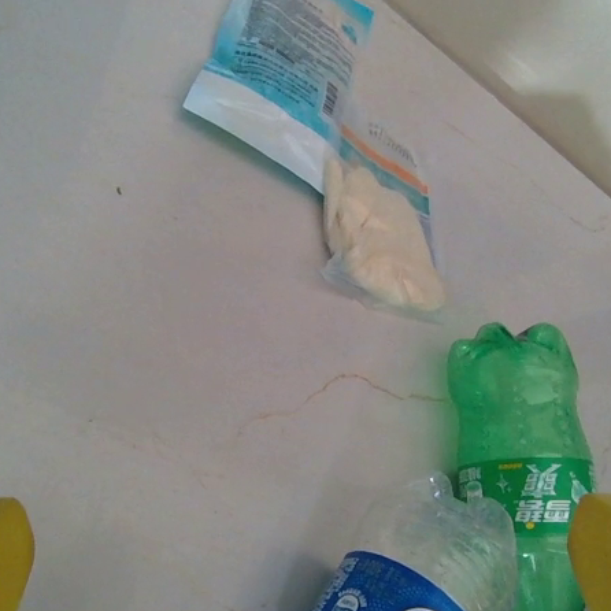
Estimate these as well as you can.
Seen from the wrist camera, should the robot steer its gripper right or left to retreat from the green bottle at pixel (522, 450)?
(A) left (B) right
(A)
Pushing the green bottle at pixel (522, 450) in a straight line until it touches the blue-white packet at pixel (289, 78): which way does the green bottle at pixel (522, 450) travel in the camera's view, left or right?
(A) left (B) right
(A)
